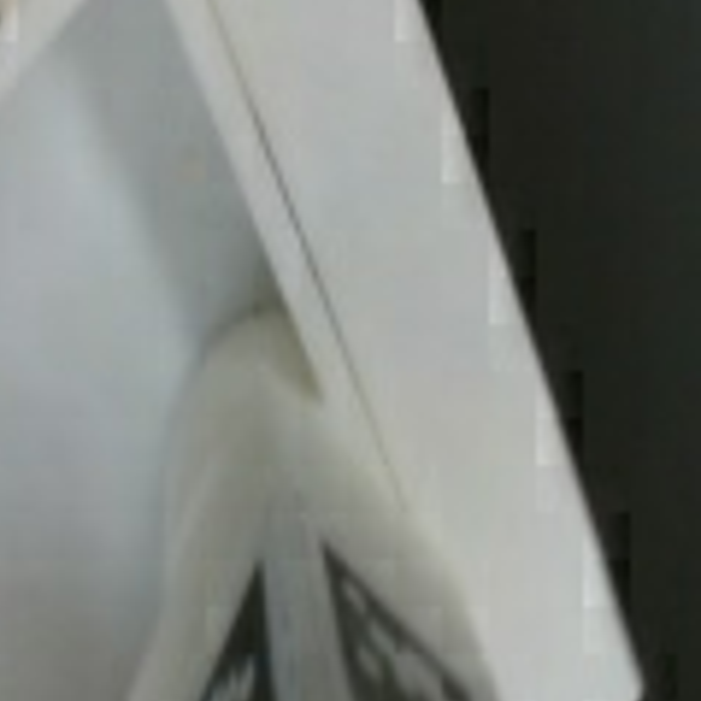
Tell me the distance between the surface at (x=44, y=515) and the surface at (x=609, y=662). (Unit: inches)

3.3in

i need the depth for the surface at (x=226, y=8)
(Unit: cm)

11.0cm

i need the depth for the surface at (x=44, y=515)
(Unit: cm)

14.1cm

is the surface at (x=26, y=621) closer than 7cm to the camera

no

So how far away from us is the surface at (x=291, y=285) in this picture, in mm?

117mm

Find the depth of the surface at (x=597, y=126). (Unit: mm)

151mm

